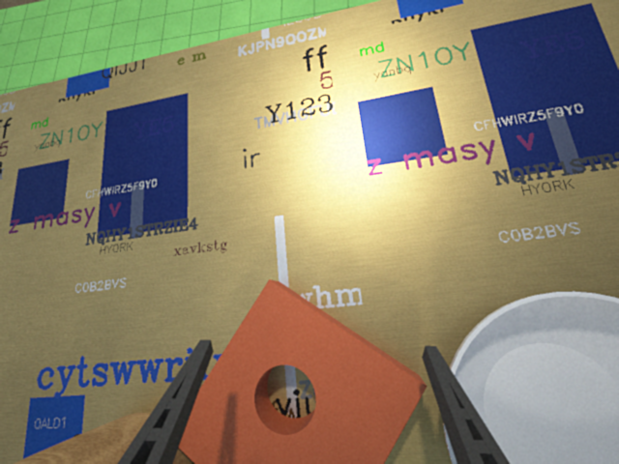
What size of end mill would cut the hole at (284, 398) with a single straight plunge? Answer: 32mm.
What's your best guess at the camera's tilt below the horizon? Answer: 74 degrees.
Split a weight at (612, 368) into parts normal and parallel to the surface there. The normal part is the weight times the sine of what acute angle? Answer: 61 degrees.
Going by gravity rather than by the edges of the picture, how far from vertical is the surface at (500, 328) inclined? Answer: 48 degrees.
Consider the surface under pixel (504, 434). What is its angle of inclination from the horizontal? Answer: 0 degrees.
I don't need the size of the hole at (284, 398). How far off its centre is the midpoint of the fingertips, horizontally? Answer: 36mm.
